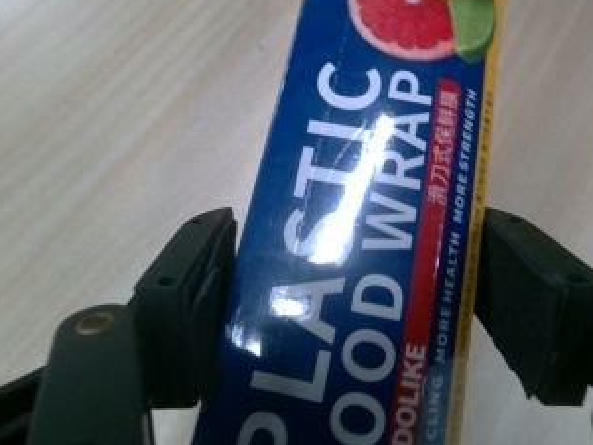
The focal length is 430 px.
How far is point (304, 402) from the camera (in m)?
0.07
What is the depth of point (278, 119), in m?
0.08
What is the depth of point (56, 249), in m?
0.13
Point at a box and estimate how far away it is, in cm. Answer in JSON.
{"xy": [343, 341], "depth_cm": 7.4}
